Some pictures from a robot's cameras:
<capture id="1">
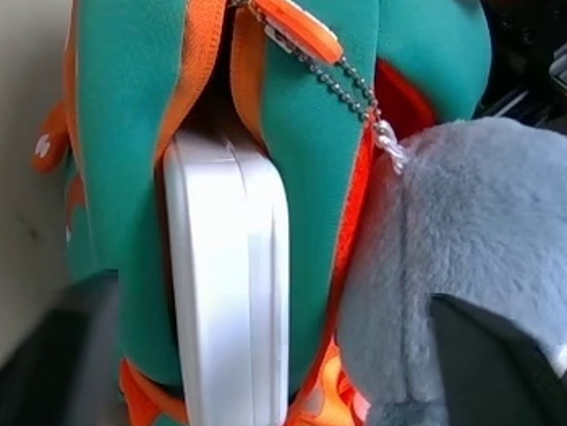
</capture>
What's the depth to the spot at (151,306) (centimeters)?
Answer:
18.5 cm.
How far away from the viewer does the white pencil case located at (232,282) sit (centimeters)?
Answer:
17.1 cm.
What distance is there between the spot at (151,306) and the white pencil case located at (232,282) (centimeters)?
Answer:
3.0 cm.
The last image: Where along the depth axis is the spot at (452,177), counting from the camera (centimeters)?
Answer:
17.8 cm.
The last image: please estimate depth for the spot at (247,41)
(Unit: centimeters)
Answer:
16.2 cm.
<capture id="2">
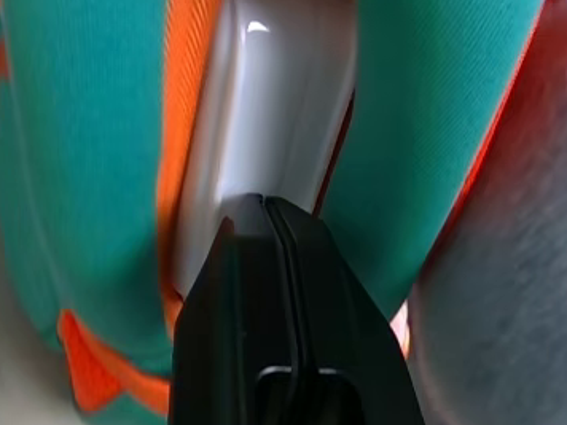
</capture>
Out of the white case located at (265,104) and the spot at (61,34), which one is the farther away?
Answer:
The white case located at (265,104).
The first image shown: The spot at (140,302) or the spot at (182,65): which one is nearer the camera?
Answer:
The spot at (182,65).
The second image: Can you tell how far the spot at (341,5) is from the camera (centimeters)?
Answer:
10.8 cm.
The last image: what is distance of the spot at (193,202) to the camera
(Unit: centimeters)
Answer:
11.6 cm.
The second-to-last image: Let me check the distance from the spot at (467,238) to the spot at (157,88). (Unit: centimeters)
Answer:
8.7 cm.
